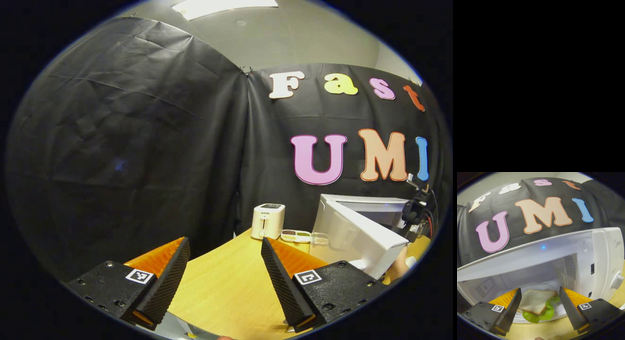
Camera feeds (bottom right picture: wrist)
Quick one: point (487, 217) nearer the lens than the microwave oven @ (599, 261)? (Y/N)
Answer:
N.
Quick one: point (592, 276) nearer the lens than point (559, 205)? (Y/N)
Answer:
Y.
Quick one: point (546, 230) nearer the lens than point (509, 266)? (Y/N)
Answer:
N.
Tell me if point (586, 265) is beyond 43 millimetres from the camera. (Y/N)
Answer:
Y.
